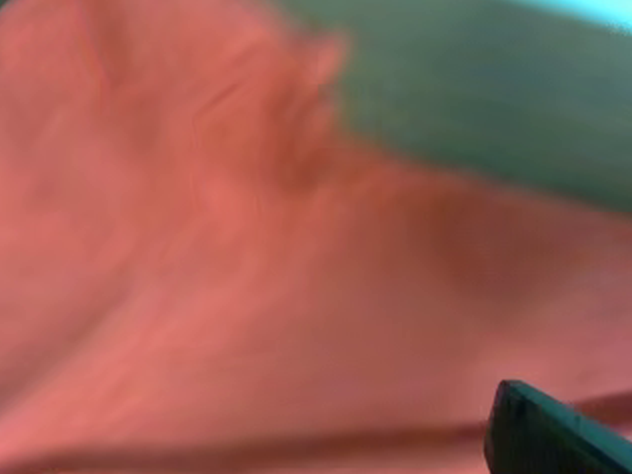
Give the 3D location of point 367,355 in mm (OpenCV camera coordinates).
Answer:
(25, 62, 363)

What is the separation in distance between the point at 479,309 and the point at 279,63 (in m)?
0.187

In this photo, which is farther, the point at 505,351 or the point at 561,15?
the point at 561,15

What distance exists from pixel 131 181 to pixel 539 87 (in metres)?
0.314

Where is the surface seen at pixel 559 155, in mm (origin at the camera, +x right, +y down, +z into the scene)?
(163, -58, 483)

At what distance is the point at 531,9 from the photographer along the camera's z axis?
51.8 cm

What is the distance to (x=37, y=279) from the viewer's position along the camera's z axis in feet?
0.938

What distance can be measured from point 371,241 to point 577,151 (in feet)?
0.640

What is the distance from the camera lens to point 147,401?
0.974 feet

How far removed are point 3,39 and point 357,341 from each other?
0.245 meters

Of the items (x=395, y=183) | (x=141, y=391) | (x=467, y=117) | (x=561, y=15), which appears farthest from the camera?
(x=561, y=15)

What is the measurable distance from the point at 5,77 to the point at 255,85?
14.1cm

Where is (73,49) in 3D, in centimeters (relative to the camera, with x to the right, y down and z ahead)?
(-12.8, -10.0, 32.4)

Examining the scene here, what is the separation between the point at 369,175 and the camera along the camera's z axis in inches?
15.65

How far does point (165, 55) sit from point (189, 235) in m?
0.105

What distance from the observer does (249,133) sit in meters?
0.364

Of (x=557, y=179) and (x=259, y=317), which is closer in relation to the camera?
(x=259, y=317)

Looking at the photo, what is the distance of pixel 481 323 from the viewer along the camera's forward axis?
40.7 centimetres

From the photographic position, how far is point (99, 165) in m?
0.315

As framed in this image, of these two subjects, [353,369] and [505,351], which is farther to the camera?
[505,351]

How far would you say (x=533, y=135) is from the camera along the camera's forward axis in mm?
477

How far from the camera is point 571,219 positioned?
1.541ft

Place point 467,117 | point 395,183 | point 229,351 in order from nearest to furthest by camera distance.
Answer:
point 229,351, point 395,183, point 467,117
